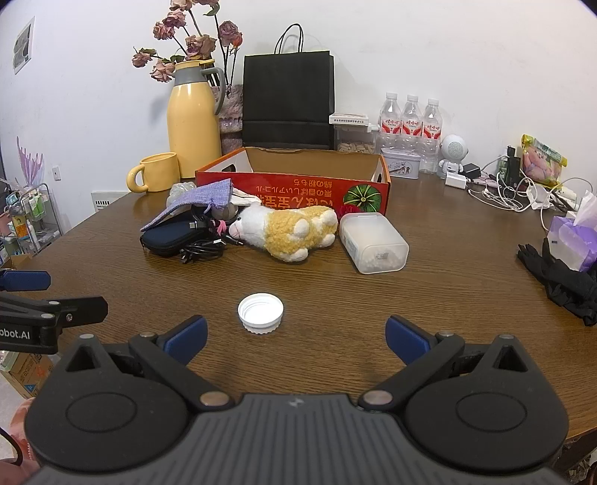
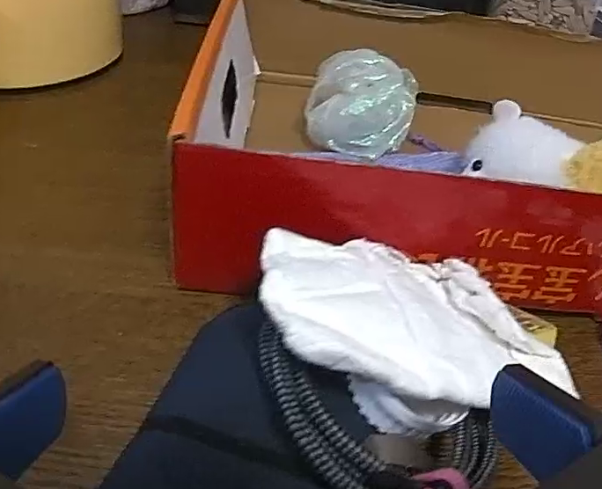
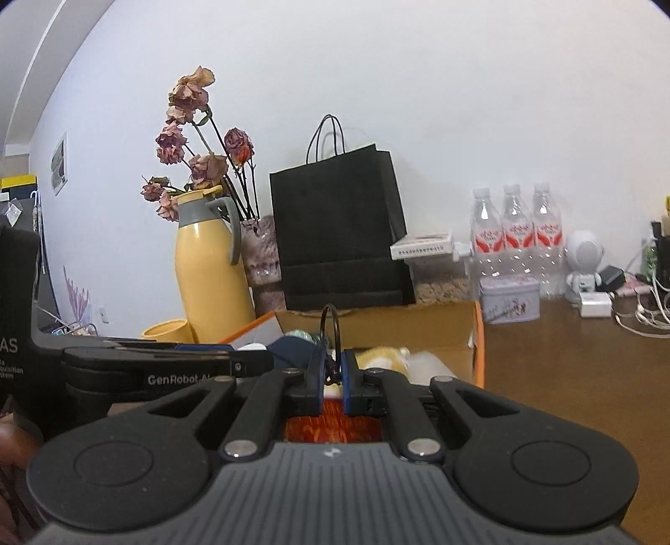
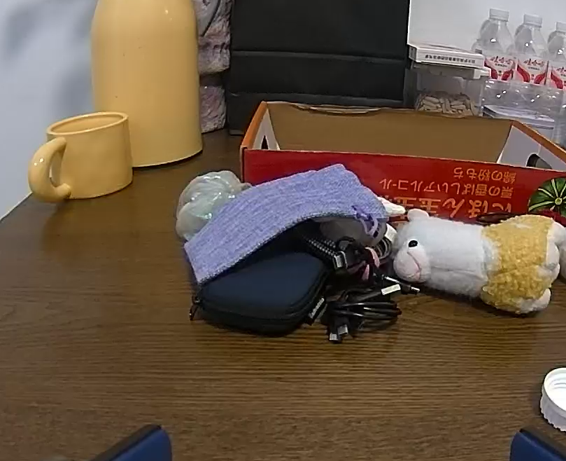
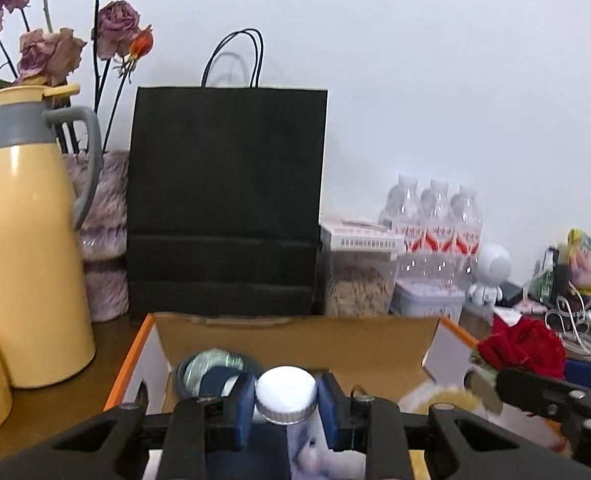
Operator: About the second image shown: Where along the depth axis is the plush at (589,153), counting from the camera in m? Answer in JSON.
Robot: {"value_m": 0.273}
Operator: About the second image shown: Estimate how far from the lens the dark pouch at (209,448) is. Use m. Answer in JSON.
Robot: {"value_m": 0.176}
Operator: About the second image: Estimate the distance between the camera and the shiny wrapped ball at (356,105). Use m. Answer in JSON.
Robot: {"value_m": 0.353}
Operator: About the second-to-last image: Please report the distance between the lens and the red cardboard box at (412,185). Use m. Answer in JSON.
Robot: {"value_m": 0.438}
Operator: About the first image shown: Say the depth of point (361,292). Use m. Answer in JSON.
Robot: {"value_m": 0.293}
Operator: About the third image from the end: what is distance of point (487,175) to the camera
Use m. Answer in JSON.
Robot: {"value_m": 0.539}
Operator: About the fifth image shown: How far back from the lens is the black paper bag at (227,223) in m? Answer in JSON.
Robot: {"value_m": 0.464}
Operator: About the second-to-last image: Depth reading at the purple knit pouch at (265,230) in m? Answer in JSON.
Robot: {"value_m": 0.333}
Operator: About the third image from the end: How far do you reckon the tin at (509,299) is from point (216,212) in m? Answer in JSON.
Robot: {"value_m": 0.551}
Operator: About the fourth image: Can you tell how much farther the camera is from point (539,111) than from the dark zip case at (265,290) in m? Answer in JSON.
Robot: {"value_m": 0.478}
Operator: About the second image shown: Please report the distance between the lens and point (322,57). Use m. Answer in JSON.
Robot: {"value_m": 0.437}
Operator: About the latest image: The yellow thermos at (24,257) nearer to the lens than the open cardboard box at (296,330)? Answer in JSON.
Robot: {"value": true}
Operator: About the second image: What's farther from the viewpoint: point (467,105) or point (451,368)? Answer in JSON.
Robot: {"value": "point (467,105)"}
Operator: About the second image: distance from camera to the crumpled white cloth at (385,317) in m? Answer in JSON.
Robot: {"value_m": 0.197}
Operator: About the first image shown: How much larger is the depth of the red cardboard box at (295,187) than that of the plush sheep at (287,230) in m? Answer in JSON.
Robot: {"value_m": 0.116}
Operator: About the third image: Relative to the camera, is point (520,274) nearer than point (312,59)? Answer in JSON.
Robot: {"value": true}
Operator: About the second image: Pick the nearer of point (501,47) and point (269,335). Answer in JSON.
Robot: {"value": "point (269,335)"}
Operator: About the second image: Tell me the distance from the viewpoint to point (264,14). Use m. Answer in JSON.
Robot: {"value_m": 0.417}
